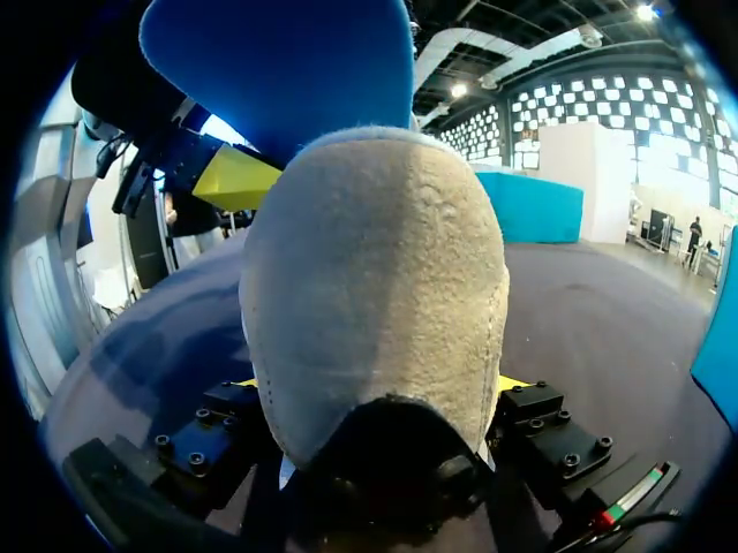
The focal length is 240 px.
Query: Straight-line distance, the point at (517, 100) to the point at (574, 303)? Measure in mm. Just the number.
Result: 6560
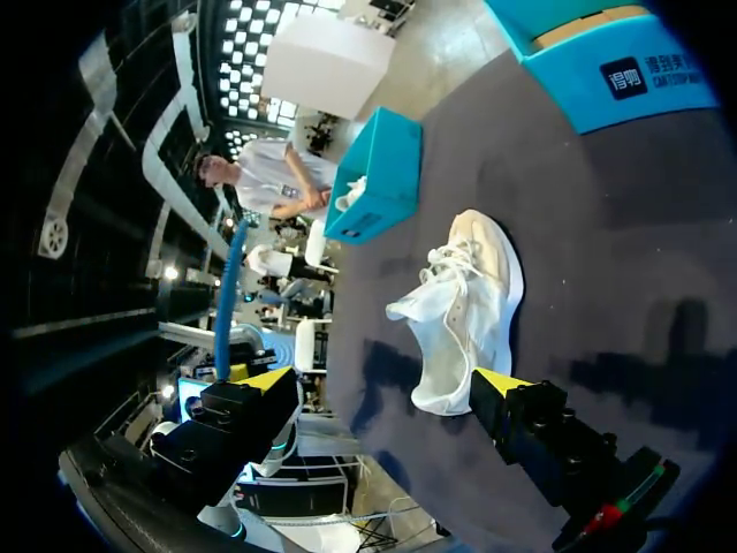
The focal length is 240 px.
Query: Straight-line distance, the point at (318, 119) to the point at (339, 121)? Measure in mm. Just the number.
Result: 562
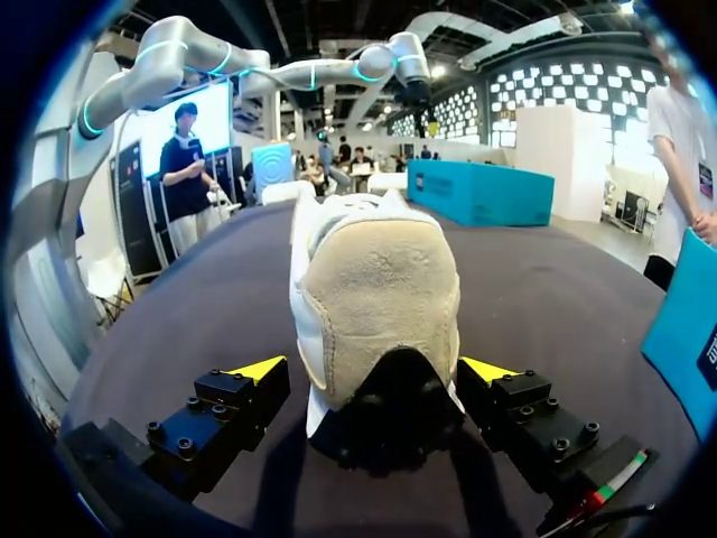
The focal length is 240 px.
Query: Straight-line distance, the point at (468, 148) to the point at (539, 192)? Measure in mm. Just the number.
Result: 6264
